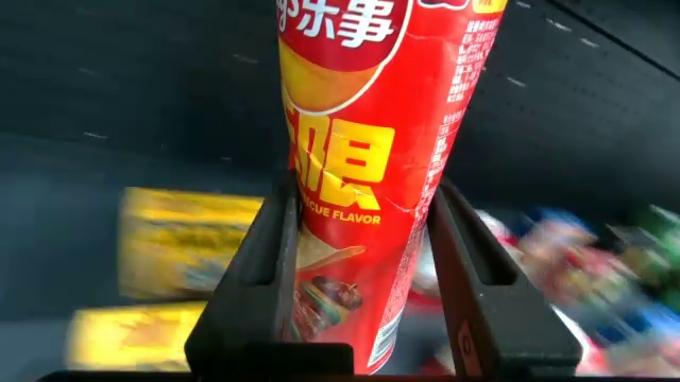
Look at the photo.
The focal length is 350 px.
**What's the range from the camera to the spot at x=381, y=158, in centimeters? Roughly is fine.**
~9 cm

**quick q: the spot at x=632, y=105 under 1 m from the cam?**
yes

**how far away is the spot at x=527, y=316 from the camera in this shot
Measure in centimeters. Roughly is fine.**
~7 cm

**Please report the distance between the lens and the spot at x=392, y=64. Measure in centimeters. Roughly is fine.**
~7 cm

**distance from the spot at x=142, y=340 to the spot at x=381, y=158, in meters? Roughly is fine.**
~0.18 m

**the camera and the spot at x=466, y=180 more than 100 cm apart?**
no

